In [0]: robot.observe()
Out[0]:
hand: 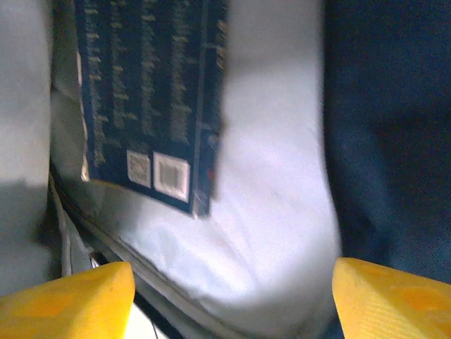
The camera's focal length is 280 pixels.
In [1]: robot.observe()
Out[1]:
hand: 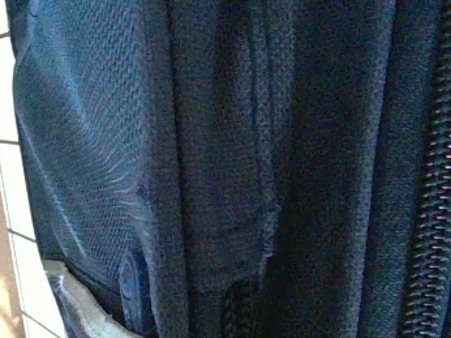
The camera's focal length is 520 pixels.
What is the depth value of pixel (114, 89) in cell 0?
0.203 m
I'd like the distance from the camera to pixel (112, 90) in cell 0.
0.205 m
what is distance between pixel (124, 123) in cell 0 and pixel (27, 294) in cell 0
0.154 m
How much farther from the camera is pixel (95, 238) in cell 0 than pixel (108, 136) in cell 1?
0.201 m
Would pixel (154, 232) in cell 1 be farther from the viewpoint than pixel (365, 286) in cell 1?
No
